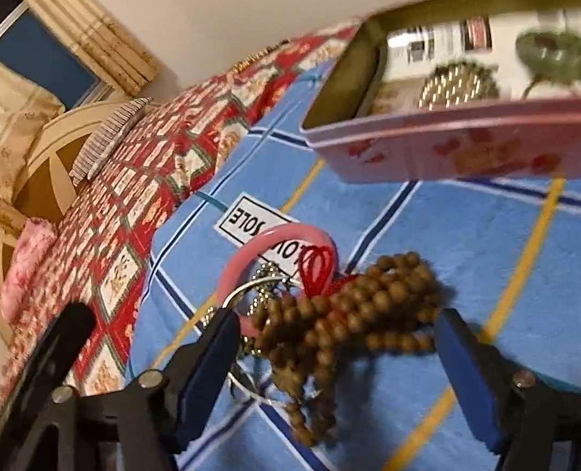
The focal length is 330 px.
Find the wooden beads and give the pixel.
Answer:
(359, 307)

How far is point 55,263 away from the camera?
1024 mm

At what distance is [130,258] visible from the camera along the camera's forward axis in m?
0.386

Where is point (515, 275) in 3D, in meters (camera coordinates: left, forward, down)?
(-0.090, 0.110, 0.017)

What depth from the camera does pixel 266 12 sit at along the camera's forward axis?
150.6 cm

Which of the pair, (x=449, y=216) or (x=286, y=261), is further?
(x=286, y=261)

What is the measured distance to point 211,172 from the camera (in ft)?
1.234

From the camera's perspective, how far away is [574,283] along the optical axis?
0.090 meters

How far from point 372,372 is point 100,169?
1.794 meters

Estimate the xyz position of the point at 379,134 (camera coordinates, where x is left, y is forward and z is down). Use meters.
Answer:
(-0.043, 0.154, -0.050)

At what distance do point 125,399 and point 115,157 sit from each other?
1.587 meters

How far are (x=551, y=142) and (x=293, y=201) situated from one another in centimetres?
16.7

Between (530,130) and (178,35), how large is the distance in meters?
2.429

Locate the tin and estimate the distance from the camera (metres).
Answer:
[494, 146], 0.123 metres

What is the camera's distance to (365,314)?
0.120 m

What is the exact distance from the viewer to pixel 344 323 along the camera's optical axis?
4.88 inches

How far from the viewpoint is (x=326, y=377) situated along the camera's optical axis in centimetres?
11.8

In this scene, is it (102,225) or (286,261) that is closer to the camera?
(286,261)

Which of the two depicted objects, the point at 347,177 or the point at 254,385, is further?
the point at 347,177
